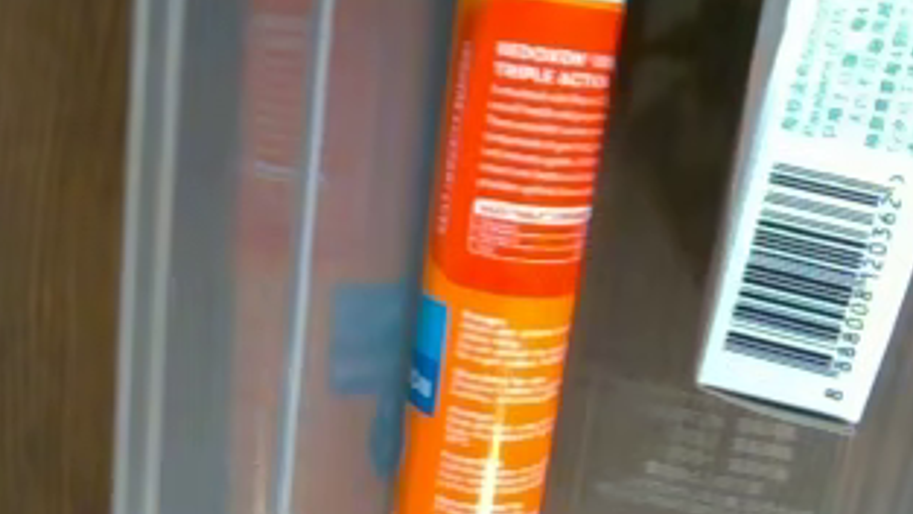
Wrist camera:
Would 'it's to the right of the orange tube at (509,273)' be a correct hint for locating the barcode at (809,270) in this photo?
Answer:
Yes
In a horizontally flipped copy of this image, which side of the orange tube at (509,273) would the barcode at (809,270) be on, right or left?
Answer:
Left
